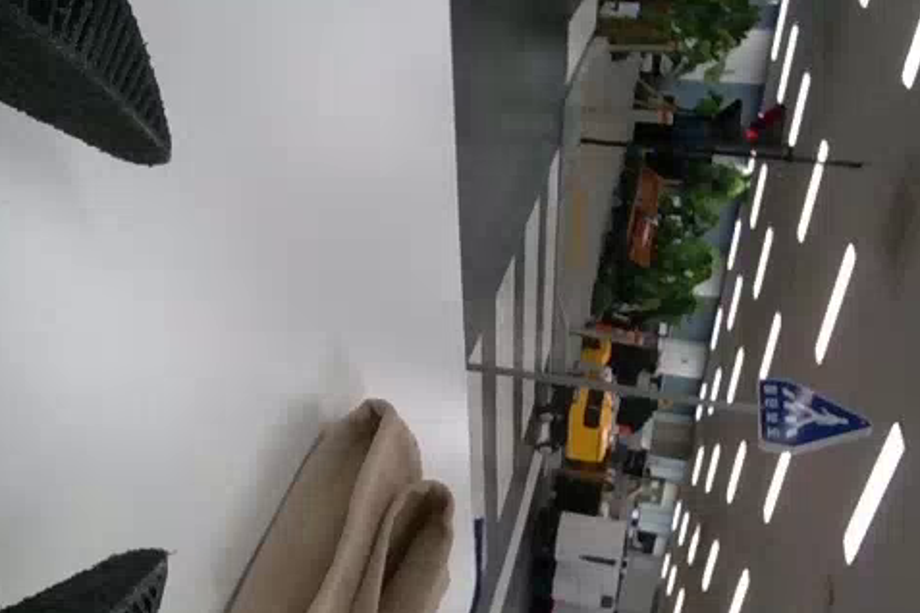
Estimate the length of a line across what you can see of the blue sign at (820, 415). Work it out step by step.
True span ≈ 45.0 cm
Edge pixels: (758, 415), (861, 415)
Apparent span = 861 - 758 = 103 px
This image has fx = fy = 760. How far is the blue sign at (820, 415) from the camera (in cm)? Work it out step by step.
Distance from the camera = focal length * true span / apparent span = 760 * 45.0 / 103 = 332.0 cm
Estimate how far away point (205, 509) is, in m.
0.340
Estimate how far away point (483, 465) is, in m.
5.328
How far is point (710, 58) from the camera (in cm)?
861.5
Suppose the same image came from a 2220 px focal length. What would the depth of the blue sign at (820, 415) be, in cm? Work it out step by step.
Distance from the camera = focal length * true span / apparent span = 2220 * 45.0 / 103 = 969.9 cm
